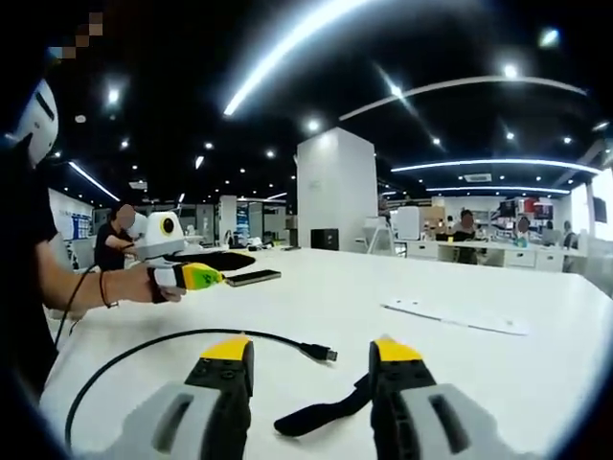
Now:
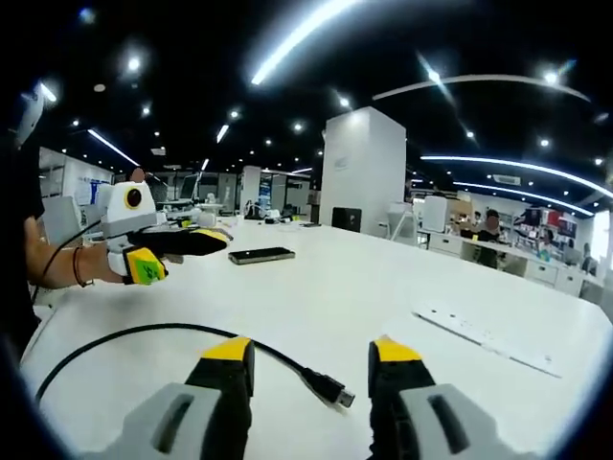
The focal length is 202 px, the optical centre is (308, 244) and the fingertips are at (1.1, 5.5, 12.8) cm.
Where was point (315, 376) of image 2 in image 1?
[308, 346]
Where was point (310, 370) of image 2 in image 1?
[305, 344]
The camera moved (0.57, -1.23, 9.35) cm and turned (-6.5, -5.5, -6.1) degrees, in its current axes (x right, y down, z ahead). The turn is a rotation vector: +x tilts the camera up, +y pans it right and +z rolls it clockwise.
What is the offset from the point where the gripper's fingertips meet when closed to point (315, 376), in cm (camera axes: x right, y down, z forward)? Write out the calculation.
In image 1: (308, 346)
Lens distortion: too large to triangulate
Depth ≈ 14.4 cm
Right of the camera ≈ 0.6 cm
Down from the camera ≈ 11.1 cm
Offset = (right, down, depth) − fingertips = (0.6, 11.1, 14.4) − (1.1, 5.5, 12.8) = (-0.5, 5.6, 1.6) cm
Would closing now pinch that exact spot? no
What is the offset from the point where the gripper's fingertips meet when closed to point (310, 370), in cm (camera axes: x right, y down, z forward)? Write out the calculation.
In image 1: (305, 344)
Lens distortion: too large to triangulate
Depth ≈ 15.2 cm
Right of the camera ≈ 0.2 cm
Down from the camera ≈ 11.0 cm
Offset = (right, down, depth) − fingertips = (0.2, 11.0, 15.2) − (1.1, 5.5, 12.8) = (-0.9, 5.5, 2.4) cm
Would closing now pinch that exact spot? no
